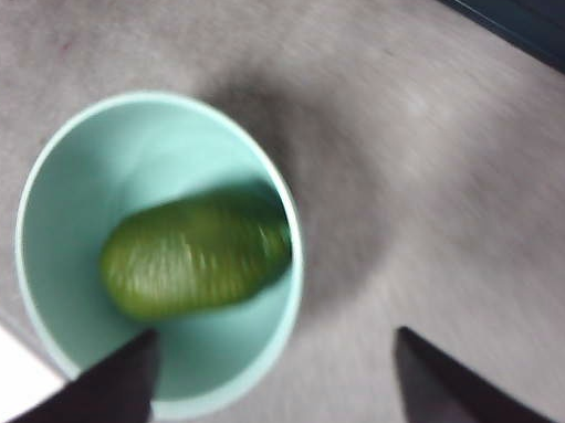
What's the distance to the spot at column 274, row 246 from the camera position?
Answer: From the viewpoint of this photo, the spot at column 274, row 246 is 19.3 cm away.
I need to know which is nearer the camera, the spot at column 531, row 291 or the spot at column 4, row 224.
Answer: Checking the spot at column 531, row 291 against the spot at column 4, row 224, the one with less depth is the spot at column 531, row 291.
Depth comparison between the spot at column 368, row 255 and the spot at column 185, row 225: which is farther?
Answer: Between the spot at column 368, row 255 and the spot at column 185, row 225, the object deeper in the scene is the spot at column 368, row 255.
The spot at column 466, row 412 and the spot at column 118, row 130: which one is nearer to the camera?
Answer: Comparing how far the spot at column 466, row 412 and the spot at column 118, row 130 are from the camera, the nearer is the spot at column 466, row 412.
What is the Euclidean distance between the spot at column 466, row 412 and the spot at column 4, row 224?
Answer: A straight line from the spot at column 466, row 412 to the spot at column 4, row 224 would be 26.5 cm long.
